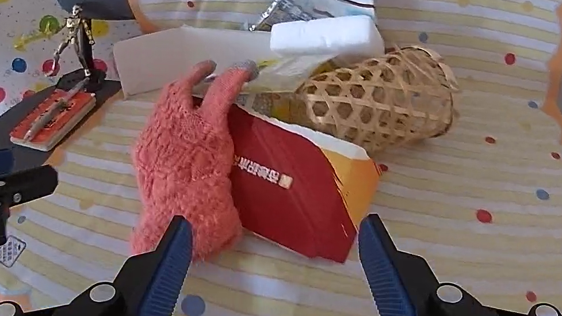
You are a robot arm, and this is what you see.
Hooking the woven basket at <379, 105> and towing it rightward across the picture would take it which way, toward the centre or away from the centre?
away from the centre
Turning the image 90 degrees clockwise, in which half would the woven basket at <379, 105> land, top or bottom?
bottom
